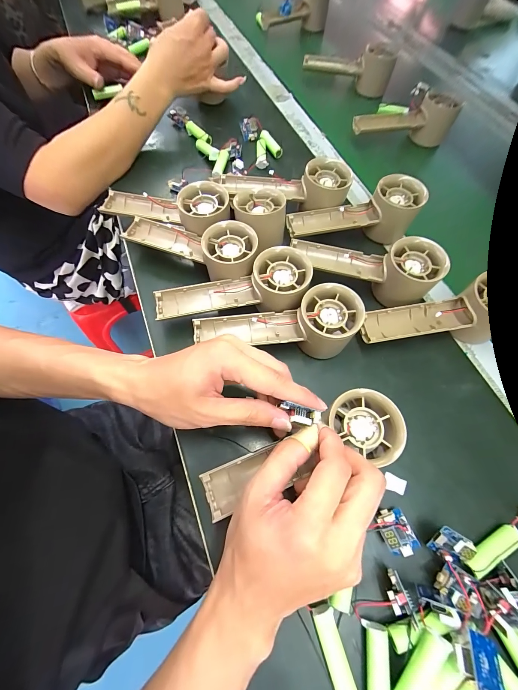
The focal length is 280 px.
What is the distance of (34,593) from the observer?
0.780 ft

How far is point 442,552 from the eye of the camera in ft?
0.68

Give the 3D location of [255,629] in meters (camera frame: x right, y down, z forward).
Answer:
(-0.002, 0.173, 0.167)

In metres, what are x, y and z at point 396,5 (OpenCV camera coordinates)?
(0.469, -1.159, 0.938)

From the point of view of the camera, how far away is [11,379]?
0.791 ft

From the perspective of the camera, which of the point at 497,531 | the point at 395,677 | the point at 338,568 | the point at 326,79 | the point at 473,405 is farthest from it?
the point at 326,79

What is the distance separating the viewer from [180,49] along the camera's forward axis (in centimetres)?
38.1

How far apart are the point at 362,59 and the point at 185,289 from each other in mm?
548

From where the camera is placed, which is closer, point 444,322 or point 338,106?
point 444,322

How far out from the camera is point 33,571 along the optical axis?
24.1 cm

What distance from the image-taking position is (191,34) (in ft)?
1.21

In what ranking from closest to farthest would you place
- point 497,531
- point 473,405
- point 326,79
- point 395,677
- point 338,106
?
point 395,677, point 497,531, point 473,405, point 326,79, point 338,106

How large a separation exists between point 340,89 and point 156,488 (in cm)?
77.5

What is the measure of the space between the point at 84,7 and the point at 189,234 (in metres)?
0.78

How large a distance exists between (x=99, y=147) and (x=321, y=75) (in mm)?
435

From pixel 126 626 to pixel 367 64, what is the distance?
89.4 cm

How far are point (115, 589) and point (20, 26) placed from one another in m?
1.55

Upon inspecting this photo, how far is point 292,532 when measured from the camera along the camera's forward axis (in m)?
0.15

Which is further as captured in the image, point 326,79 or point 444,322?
point 326,79

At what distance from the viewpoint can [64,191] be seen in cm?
35.3

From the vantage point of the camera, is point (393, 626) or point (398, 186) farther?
point (398, 186)

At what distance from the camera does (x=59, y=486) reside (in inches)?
10.99

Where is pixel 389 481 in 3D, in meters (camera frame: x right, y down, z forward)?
(0.113, 0.119, 0.239)
